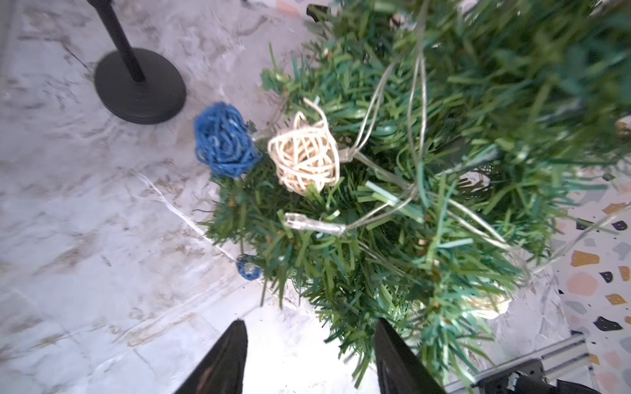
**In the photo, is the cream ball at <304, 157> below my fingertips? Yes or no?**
no

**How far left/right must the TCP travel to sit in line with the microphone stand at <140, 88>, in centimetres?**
left 25 centimetres

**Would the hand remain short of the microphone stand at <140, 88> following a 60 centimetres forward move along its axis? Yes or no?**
no

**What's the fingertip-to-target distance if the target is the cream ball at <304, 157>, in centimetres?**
~7 centimetres

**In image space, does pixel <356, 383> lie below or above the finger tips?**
below

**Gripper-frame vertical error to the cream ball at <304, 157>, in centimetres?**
up 6 centimetres

